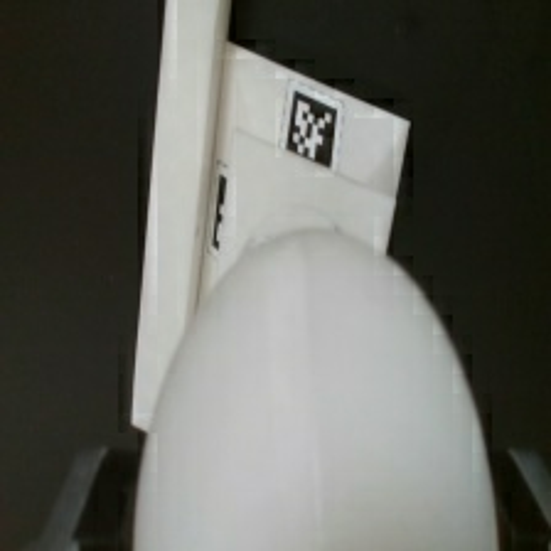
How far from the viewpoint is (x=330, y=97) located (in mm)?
172

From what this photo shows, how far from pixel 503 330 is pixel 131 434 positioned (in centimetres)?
19.7

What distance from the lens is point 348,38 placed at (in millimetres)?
179

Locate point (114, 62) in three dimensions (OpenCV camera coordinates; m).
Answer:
(-0.078, -0.055, 0.184)

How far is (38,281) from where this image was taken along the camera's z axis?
0.20 metres

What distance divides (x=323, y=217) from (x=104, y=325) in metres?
0.13

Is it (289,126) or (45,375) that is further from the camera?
(45,375)

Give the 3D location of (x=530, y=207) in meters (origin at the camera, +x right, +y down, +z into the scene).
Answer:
(0.121, -0.017, 0.188)

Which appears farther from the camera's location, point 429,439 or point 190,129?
point 190,129

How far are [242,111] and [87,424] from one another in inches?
5.13

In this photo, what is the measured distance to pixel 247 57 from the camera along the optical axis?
0.17 m

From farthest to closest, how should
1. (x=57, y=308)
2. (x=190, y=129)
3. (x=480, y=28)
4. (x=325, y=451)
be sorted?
(x=57, y=308) > (x=480, y=28) > (x=190, y=129) > (x=325, y=451)

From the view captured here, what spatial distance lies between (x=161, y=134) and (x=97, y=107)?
53 mm

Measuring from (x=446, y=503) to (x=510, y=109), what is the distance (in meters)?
0.16

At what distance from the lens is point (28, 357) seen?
8.19 inches

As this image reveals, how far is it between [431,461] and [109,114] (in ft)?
0.57

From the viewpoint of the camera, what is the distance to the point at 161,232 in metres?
0.16

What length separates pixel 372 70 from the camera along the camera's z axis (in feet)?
0.59

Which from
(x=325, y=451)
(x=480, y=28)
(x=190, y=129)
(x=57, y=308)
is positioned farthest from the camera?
(x=57, y=308)

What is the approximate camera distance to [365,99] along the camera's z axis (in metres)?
0.18

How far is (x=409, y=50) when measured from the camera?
0.18m

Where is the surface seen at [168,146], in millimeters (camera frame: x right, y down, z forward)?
(-45, -28, 156)
